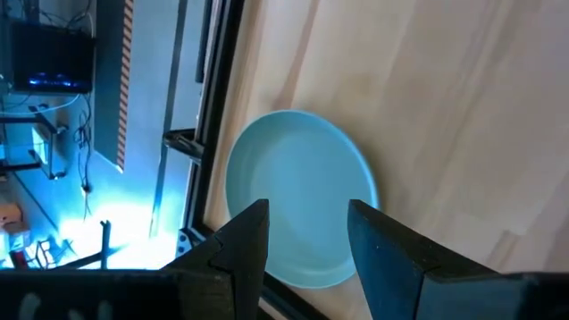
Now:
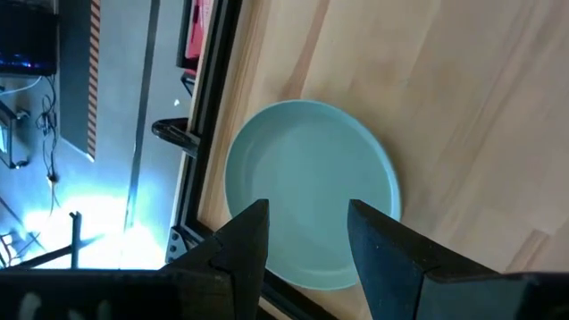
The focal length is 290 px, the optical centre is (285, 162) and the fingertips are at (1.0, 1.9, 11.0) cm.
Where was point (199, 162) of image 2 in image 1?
[204, 169]
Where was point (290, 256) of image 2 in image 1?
[287, 257]
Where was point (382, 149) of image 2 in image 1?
[360, 156]
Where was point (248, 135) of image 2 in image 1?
[246, 142]
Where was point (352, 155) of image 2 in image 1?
[337, 161]
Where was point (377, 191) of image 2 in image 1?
[361, 195]
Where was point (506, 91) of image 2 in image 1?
[471, 100]
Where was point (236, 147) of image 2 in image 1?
[235, 153]
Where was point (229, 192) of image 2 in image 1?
[229, 196]
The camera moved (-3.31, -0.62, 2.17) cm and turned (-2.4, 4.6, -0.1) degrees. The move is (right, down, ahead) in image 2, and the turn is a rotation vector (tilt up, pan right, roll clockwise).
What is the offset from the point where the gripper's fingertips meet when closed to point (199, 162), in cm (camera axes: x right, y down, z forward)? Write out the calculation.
Match in image 1: (204, 169)
Lens distortion: small
Without the rotation = (204, 169) rotated by (2.4, -4.6, 0.1) degrees = (178, 157)
Disparity in x = 178 - 199 = -21 px
Pixels from centre = 178 - 285 = -107 px
Depth = (focal length × move right - pixels from centre × move ahead) / disparity = (290 × (-3.31) - (-107) × 2.17) / (-21) = (-959.9 - (-232.19)) / (-21) = -727.71 / (-21) = 34.7 cm
Right of the camera = (x - centre x) × depth / focal length = (199 - 285) × 34.7 / 290 = -10.3 cm
Down from the camera = (y - centre y) × depth / focal length = (162 - 162) × 34.7 / 290 = 0.0 cm
Offset = (right, down, depth) - fingertips = (-10.3, 0.0, 34.7) - (1.0, 1.9, 11.0) = (-11.3, -1.9, 23.7) cm
Is that point where the fingertips would close? no
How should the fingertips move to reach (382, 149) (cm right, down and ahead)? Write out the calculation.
Match in image 1: (360, 156)
Lens distortion: small
Without the rotation = (360, 156) rotated by (2.4, -4.6, 0.1) degrees = (336, 144)
Disparity in x = 336 - 382 = -46 px
Pixels from centre = 336 - 285 = 51 px
Depth = (focal length × move right - pixels from centre × move ahead) / disparity = (290 × (-3.31) - 51 × 2.17) / (-46) = (-959.9 - 110.67) / (-46) = -1070.57 / (-46) = 23.3 cm
Right of the camera = (x - centre x) × depth / focal length = (382 - 285) × 23.3 / 290 = 7.8 cm
Down from the camera = (y - centre y) × depth / focal length = (149 - 162) × 23.3 / 290 = -1.0 cm
Offset = (right, down, depth) - fingertips = (7.8, -1.0, 23.3) - (1.0, 1.9, 11.0) = (6.8, -2.9, 12.3) cm
Is that point where the fingertips would close? no
